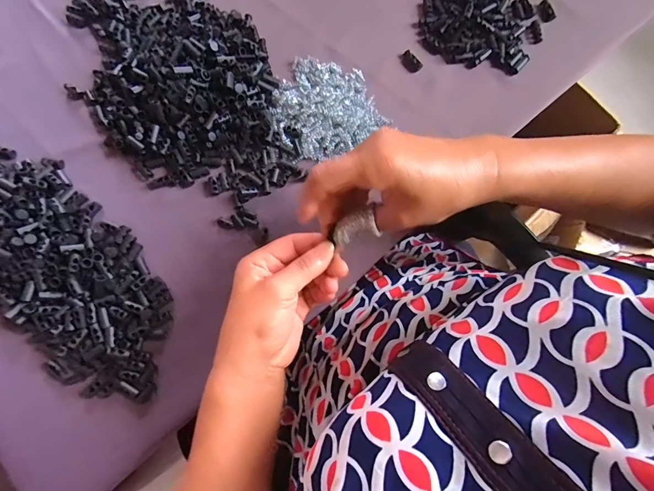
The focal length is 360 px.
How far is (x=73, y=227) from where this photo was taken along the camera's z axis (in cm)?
33.6

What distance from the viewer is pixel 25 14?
385 millimetres

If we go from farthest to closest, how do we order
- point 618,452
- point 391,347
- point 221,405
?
point 391,347
point 221,405
point 618,452

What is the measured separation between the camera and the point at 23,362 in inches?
12.65

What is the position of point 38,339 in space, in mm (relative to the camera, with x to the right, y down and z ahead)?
(-258, 84, 320)

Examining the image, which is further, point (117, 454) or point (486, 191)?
point (117, 454)

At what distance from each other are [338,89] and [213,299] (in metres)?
0.249

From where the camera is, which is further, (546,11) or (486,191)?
(546,11)

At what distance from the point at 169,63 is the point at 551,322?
382mm

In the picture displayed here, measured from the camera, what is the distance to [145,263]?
34.0 cm

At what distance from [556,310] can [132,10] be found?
48.6 centimetres

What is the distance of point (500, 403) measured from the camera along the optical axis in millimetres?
189

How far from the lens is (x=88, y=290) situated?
12.69 inches

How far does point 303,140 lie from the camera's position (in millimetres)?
364

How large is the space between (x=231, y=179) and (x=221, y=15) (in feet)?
0.616

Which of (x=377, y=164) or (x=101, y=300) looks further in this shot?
(x=101, y=300)

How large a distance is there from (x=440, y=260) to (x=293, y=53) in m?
0.279

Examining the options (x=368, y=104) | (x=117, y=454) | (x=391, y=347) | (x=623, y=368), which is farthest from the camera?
(x=368, y=104)

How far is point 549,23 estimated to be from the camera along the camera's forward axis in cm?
41.0

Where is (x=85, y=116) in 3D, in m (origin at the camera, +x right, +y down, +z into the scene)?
(-0.253, -0.134, 0.372)

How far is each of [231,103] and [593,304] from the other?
33.7cm

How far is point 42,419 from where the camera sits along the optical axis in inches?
12.12

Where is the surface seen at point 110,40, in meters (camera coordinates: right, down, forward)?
(-0.226, -0.214, 0.372)
